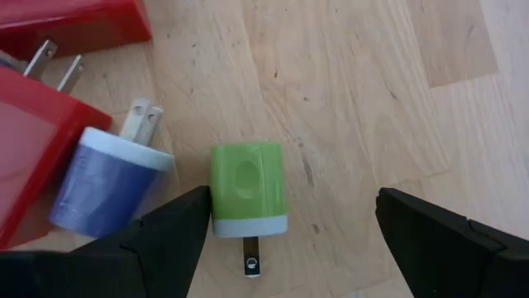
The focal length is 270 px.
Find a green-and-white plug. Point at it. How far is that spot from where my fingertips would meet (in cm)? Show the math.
Where the fingertips would meet: pixel (291, 195), depth ≈ 10.9 cm
Green-and-white plug: pixel (248, 191), depth ≈ 9.9 cm
Forward = object depth − fingertip depth = 9.9 − 10.9 = -1.0 cm
Right of the fingertips ≈ -1.7 cm
Down from the fingertips ≈ -0.3 cm
Straight-line distance = √(forward² + right² + down²) = √((-1.0)² + (-1.7)² + (-0.3)²) = 2.0 cm
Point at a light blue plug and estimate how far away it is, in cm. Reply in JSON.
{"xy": [106, 181], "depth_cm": 9.0}
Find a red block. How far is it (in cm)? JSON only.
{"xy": [33, 156], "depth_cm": 8.9}
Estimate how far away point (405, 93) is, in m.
0.140
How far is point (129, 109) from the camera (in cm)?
11.9
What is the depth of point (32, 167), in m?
0.089
